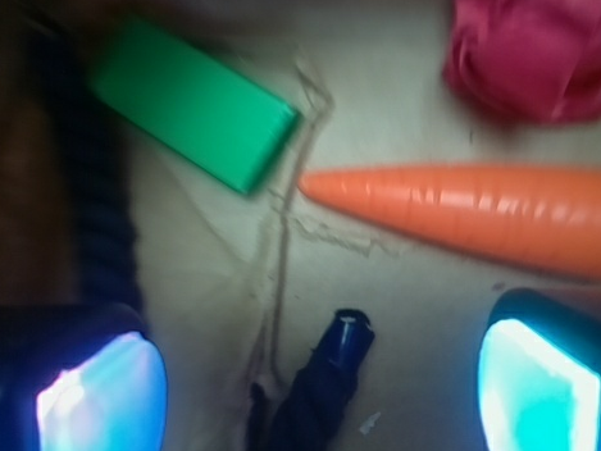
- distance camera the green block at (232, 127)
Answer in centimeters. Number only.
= 12.1
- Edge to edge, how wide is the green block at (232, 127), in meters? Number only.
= 0.028
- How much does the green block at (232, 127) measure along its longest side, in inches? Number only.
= 2.4
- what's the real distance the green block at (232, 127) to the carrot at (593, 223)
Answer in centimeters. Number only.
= 9.7
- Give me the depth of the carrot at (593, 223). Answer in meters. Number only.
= 0.099
